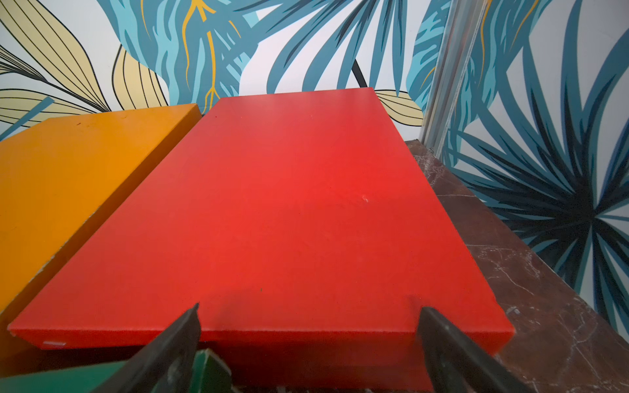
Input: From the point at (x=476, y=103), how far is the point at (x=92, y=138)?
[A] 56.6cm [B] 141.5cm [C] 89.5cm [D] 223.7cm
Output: [A]
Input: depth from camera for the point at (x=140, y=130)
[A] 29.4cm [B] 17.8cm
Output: [A]
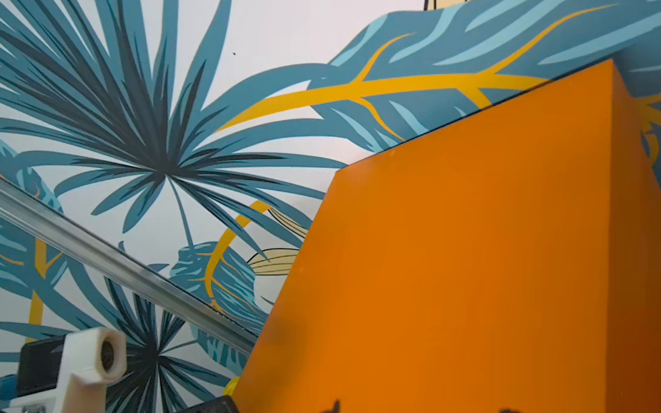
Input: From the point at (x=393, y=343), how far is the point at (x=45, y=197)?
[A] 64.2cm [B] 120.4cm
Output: [A]
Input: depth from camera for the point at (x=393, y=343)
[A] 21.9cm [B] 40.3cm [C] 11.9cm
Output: [A]
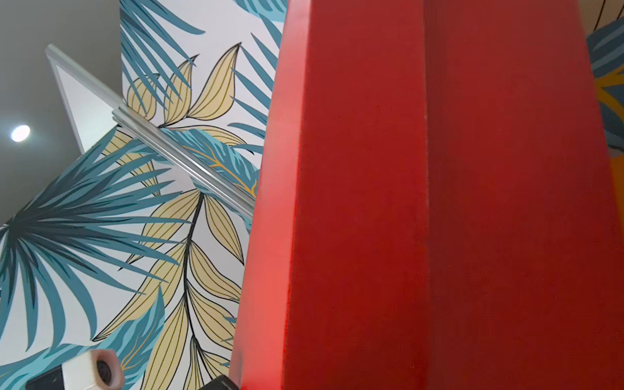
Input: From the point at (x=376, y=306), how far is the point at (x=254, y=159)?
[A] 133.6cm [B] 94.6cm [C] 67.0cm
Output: [C]
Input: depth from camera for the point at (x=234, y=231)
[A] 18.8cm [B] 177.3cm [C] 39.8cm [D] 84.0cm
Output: [D]
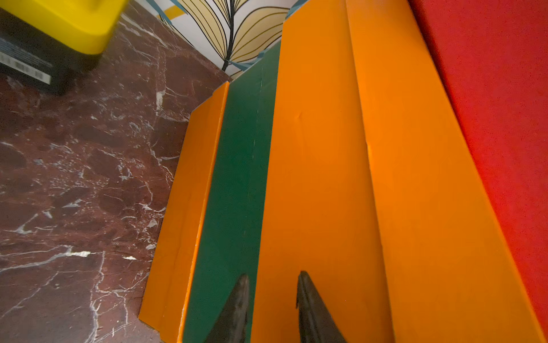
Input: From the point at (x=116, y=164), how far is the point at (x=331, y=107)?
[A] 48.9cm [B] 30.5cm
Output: [B]
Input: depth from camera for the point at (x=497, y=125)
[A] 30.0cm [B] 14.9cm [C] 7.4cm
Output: [C]
